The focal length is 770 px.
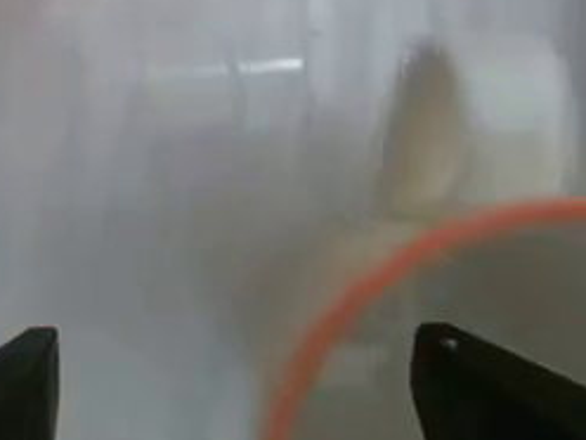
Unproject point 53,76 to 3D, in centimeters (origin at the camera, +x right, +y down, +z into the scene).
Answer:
(-6.6, -3.9, 20.2)

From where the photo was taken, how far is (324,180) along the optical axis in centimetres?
21.3

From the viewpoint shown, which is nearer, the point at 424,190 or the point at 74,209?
the point at 424,190

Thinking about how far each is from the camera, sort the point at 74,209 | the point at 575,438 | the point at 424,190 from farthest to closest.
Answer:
the point at 74,209 > the point at 424,190 > the point at 575,438

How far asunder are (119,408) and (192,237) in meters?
0.05

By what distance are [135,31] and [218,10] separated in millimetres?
23

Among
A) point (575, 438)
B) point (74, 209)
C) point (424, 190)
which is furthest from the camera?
point (74, 209)

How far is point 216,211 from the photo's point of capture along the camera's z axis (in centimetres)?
21.0

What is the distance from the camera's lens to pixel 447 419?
0.10 metres

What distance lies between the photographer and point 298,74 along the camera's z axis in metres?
0.21

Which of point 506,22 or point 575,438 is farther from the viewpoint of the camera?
point 506,22

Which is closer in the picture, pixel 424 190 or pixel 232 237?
pixel 424 190

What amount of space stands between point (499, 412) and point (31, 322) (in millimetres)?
151

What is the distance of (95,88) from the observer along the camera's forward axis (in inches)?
8.04

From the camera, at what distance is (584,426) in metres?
0.08

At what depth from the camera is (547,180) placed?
0.388ft

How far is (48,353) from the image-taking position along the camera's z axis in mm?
94

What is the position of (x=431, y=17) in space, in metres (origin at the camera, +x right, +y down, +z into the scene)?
(0.036, -0.054, 0.214)

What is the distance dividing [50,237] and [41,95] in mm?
39

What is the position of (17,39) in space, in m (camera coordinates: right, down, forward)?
(-0.076, -0.050, 0.201)

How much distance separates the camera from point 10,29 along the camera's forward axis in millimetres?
200

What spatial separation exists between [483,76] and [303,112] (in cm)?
9.9

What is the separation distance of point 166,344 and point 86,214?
43mm
